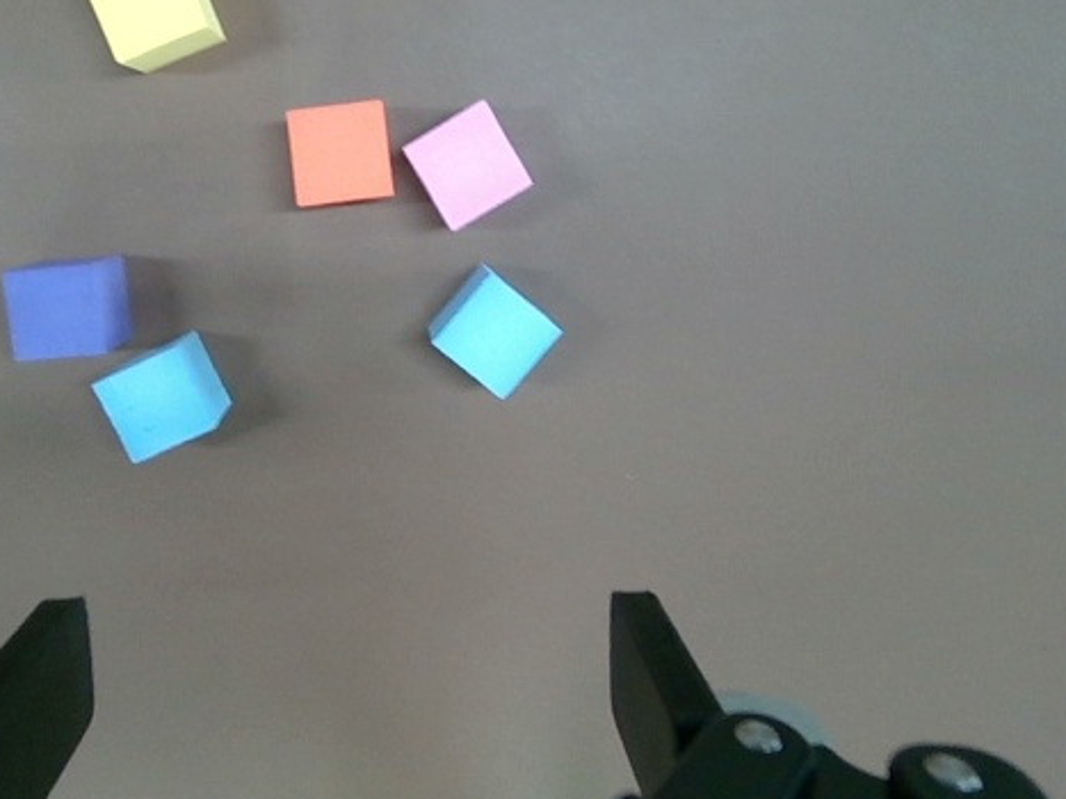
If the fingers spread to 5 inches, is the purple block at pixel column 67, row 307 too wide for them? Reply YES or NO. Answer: NO
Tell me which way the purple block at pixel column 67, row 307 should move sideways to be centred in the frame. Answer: right
